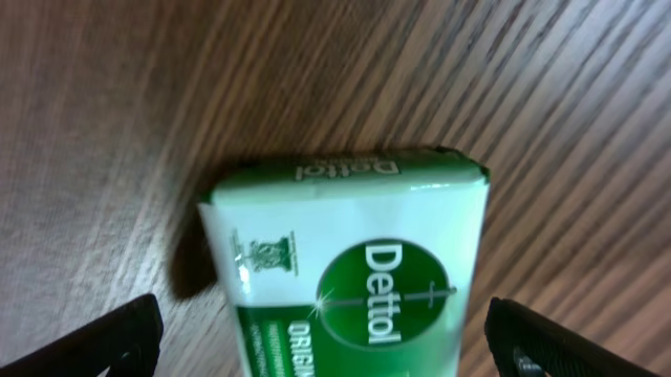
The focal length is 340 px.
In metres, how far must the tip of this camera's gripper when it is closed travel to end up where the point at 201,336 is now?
0.046

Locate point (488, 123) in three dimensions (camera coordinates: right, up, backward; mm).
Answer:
(39, 16, -84)

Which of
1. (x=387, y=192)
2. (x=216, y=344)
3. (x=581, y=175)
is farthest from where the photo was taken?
(x=216, y=344)

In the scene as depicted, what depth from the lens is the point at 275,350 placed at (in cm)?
7.7

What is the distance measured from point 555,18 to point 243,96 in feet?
0.241

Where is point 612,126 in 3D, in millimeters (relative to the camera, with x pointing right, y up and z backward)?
(71, 15, -85)

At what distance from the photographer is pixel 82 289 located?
0.333 ft

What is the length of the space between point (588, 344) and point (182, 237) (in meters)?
0.098

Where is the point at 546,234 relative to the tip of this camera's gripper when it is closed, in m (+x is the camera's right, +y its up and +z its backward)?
(0.061, 0.022, -0.001)

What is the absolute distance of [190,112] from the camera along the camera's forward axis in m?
0.083

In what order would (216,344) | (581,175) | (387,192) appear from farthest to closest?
(216,344) > (581,175) > (387,192)

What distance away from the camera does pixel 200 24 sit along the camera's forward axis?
0.248ft

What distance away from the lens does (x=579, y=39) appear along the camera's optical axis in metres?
0.077

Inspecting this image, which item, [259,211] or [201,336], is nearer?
[259,211]

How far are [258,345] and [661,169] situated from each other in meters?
0.112

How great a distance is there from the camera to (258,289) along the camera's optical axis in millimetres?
71

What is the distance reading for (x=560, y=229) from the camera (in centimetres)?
9.6

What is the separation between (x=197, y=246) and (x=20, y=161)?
49 millimetres

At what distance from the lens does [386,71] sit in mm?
80

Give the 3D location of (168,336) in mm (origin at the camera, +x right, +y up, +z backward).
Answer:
(-53, -48, -109)

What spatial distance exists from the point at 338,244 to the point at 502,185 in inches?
2.01

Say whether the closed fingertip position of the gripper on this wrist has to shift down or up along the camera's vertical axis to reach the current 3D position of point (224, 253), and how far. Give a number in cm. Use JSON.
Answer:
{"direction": "up", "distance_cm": 2.1}

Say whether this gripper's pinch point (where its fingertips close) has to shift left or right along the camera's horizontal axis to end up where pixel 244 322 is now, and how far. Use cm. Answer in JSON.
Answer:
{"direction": "left", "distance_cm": 1.9}

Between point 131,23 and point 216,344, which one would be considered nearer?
point 131,23

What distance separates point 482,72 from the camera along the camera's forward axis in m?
0.080

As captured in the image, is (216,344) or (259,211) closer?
(259,211)

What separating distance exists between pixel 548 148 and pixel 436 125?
0.100 feet
